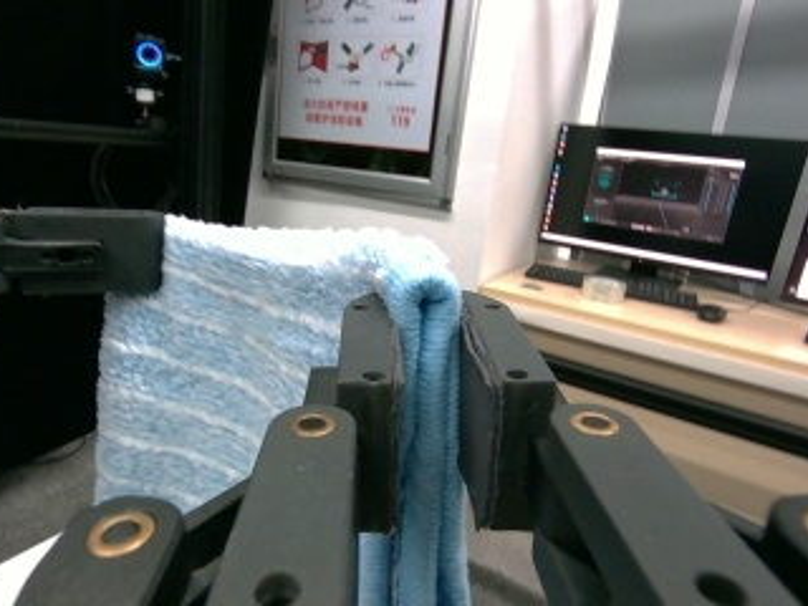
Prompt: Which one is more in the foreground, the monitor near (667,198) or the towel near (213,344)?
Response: the towel

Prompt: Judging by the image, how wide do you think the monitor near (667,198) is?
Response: about 355 mm

